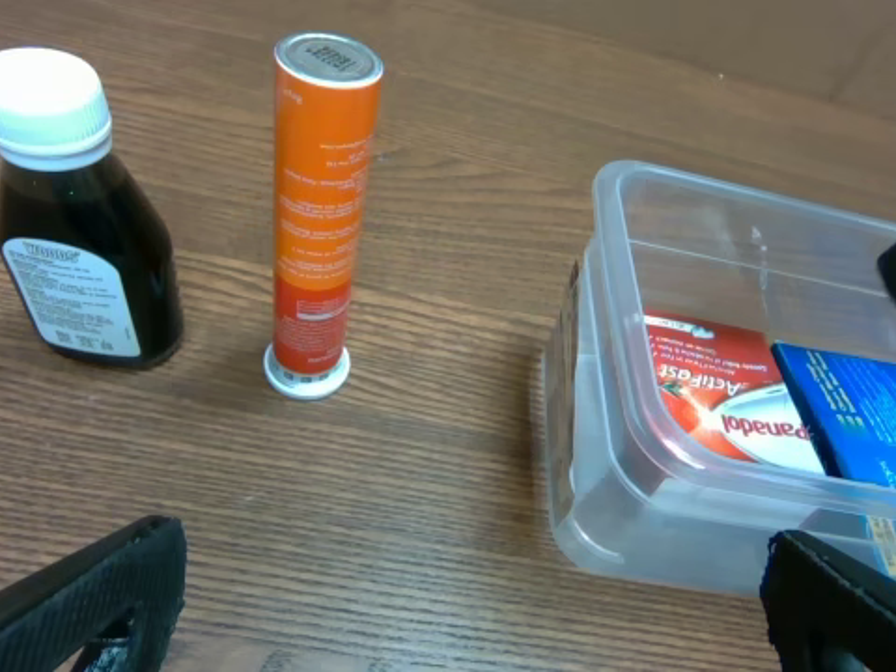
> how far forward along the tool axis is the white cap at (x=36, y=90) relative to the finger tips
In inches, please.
4 in
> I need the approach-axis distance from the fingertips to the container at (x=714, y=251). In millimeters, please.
169 mm
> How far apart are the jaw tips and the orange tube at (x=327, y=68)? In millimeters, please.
120 mm
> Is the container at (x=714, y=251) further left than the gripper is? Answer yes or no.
no
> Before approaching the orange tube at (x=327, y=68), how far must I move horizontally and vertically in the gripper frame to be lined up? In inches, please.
left: 1 in, then up: 3 in
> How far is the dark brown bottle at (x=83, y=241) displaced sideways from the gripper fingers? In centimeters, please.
left: 12 cm
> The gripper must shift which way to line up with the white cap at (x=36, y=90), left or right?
left
